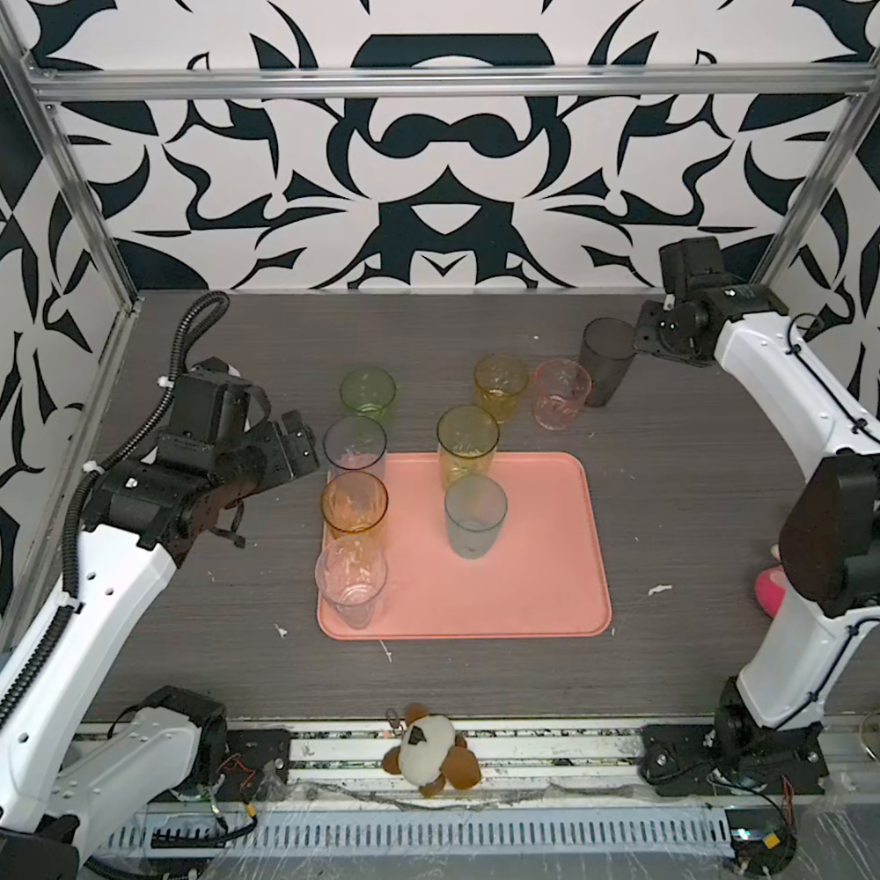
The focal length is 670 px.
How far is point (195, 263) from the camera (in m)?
1.231
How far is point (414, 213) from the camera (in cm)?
116.1
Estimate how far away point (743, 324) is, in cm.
62.9
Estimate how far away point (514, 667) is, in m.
0.826
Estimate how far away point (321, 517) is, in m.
0.807
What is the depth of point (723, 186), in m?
1.122
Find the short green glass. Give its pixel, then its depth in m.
(363, 391), 1.024 m
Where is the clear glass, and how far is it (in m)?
(355, 583), 0.879 m
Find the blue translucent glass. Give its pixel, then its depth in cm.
(349, 441), 88.1 cm
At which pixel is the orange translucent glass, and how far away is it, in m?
(350, 505), 0.884 m
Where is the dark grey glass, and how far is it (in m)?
(611, 344), 0.991 m
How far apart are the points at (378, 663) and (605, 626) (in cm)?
29.0
